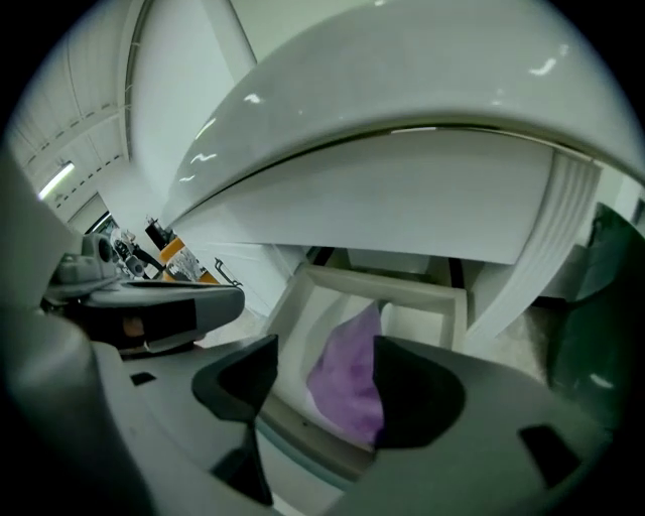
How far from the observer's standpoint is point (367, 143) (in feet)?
0.238

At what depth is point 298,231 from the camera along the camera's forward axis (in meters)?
0.157

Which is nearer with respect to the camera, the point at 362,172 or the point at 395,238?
the point at 362,172

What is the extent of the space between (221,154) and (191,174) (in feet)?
0.215

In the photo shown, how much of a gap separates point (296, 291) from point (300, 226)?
0.137m

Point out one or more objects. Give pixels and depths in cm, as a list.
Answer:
- open white drawer (403, 287): 18.0 cm

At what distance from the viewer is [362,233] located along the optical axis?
0.124 meters

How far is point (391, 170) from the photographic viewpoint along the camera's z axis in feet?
0.258

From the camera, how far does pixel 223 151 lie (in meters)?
0.075

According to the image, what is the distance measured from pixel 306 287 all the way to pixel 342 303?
0.229ft

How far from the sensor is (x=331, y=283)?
0.260 metres

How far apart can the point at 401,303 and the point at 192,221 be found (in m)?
0.464

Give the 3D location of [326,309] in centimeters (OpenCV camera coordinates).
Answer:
(0.3, 8.8, 26.0)

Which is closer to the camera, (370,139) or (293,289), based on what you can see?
(370,139)

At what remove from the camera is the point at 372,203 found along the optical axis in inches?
3.95

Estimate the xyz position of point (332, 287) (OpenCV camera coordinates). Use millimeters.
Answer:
(14, 50, 270)

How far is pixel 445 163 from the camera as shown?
61 mm

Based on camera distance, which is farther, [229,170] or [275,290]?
[275,290]
